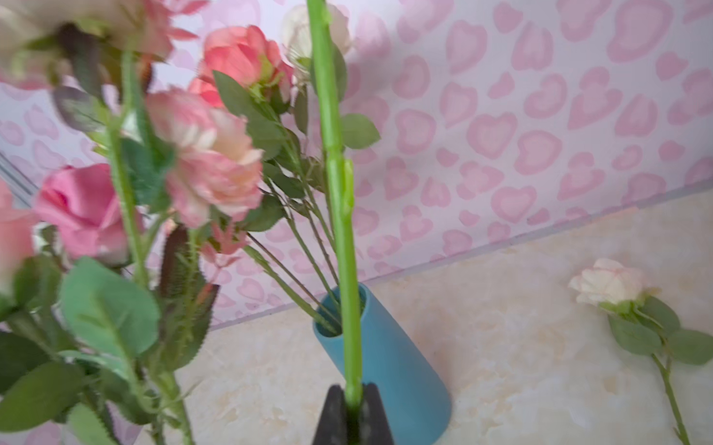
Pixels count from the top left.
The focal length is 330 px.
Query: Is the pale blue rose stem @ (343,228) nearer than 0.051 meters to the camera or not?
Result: No.
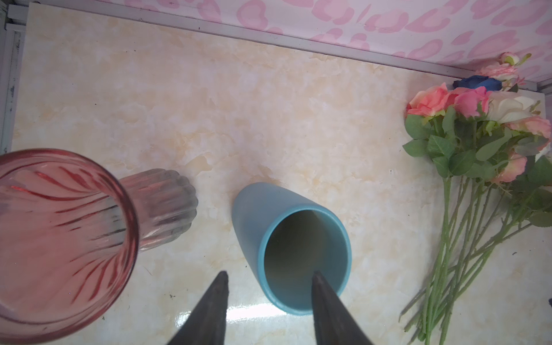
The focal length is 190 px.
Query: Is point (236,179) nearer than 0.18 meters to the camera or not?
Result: No.
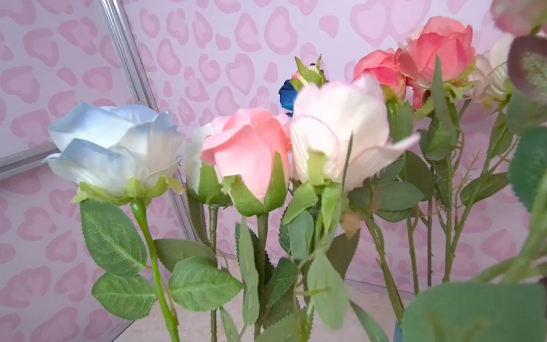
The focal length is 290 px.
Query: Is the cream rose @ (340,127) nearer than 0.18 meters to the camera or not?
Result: Yes.
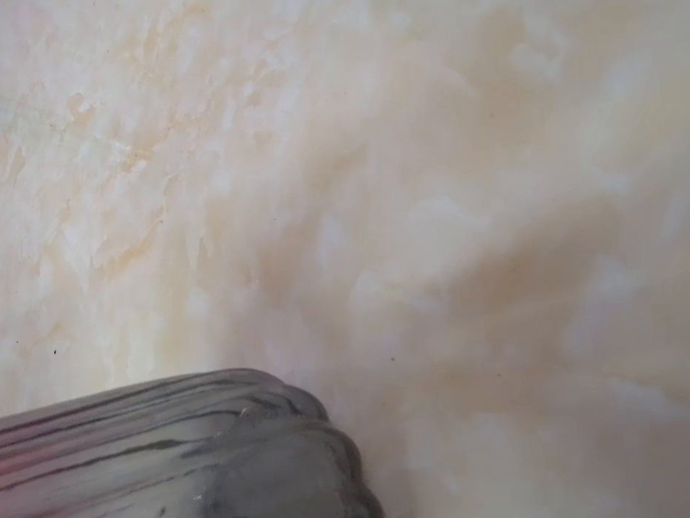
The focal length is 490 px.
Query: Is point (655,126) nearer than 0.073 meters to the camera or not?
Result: No.
